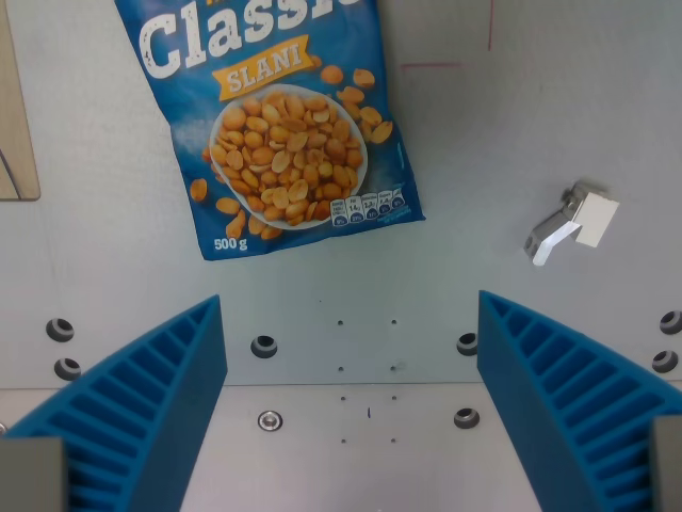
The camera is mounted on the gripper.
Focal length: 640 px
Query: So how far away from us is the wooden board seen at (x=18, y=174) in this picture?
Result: 39.6 centimeters
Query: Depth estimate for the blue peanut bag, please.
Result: 35.5 centimeters
